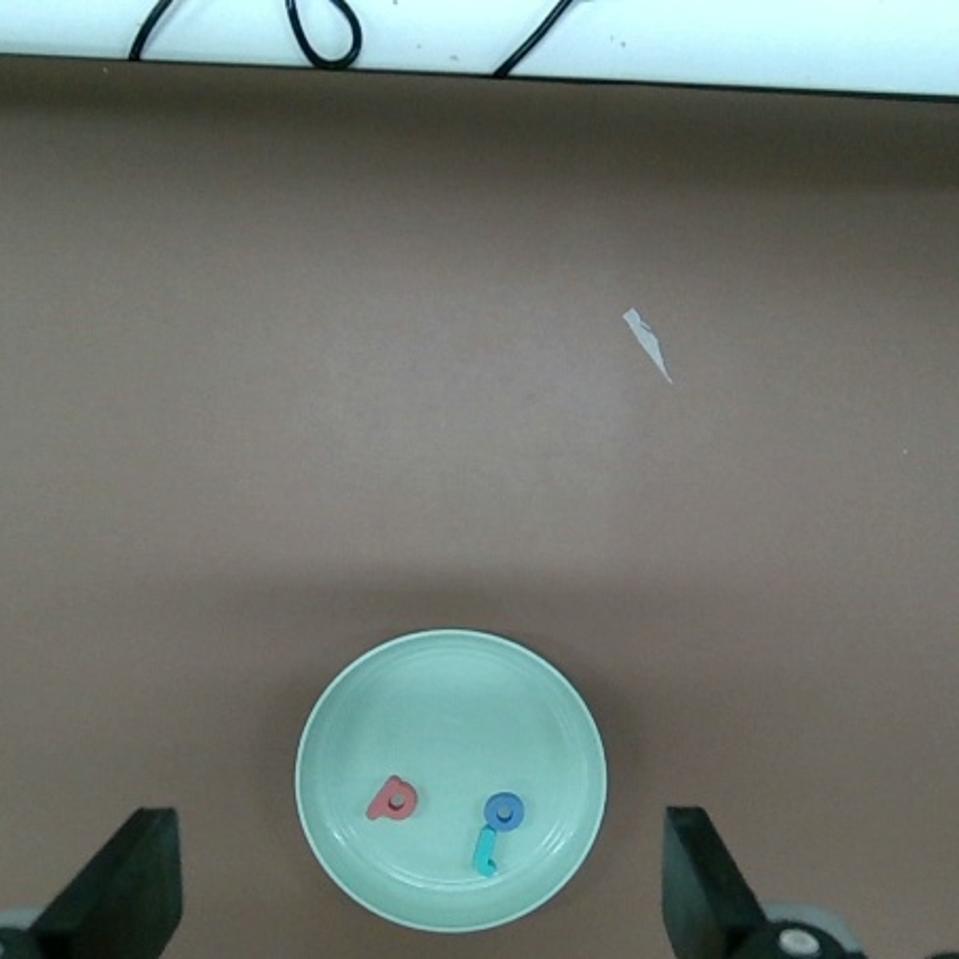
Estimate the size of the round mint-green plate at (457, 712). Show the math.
Actual size: about 19.7 cm
Edge pixels: (296, 780), (605, 780)
Size in pixels = 605 - 296 = 309 px
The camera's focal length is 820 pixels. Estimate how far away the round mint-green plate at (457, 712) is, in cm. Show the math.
Depth = focal length * actual size / size in pixels = 820 * 19.7 / 309 = 52.3 cm
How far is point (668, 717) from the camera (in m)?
0.542
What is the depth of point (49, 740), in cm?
54.4
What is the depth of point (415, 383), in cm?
53.0
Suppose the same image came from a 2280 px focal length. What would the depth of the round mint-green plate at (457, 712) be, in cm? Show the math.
Depth = focal length * actual size / size in pixels = 2280 * 19.7 / 309 = 145.4 cm
